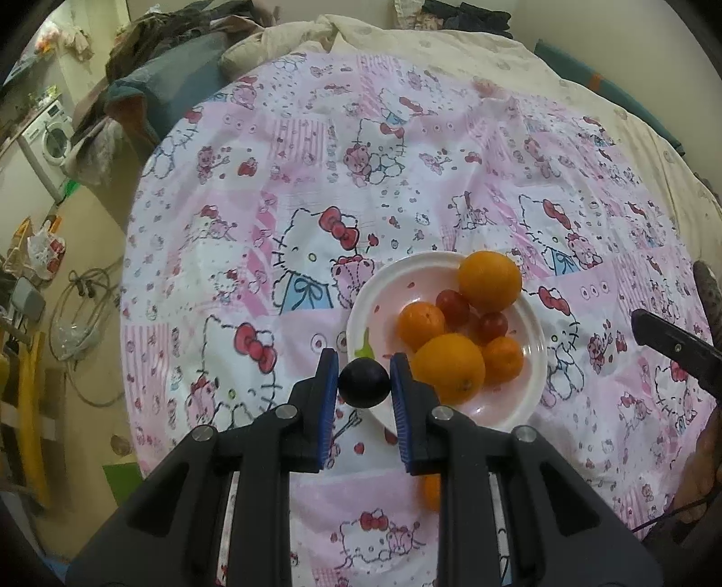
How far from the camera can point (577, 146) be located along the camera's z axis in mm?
436

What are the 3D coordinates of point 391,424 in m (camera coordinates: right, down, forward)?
(0.021, 0.102, 0.192)

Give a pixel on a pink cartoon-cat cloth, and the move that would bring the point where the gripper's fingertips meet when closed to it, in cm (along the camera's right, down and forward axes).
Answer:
[315,190], offset (-6.0, -16.2, 20.5)

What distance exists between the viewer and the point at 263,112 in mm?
355

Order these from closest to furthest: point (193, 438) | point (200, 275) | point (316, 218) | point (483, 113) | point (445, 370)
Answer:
point (193, 438), point (445, 370), point (200, 275), point (316, 218), point (483, 113)

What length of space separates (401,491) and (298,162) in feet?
1.308

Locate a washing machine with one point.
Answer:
(49,135)

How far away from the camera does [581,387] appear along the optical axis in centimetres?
21.7

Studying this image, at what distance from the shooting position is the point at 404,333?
0.780 feet

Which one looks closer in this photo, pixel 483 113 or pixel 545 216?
pixel 545 216

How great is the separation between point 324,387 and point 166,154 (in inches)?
13.86

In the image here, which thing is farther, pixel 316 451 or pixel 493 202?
pixel 493 202

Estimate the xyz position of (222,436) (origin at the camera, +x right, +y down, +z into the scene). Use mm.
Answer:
(-42, 44, 67)

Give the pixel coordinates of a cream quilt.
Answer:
[451, 49]

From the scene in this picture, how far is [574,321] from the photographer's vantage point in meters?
0.252

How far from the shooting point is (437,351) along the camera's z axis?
7.84 inches

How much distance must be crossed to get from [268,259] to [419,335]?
167mm

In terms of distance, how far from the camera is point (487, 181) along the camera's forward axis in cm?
36.2

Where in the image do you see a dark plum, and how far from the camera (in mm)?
[363,384], 115 mm

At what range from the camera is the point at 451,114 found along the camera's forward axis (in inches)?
15.15

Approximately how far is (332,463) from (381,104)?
1.675 feet

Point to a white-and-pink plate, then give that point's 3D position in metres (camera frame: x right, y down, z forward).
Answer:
[536, 356], at (0.173, 0.066, 0.233)
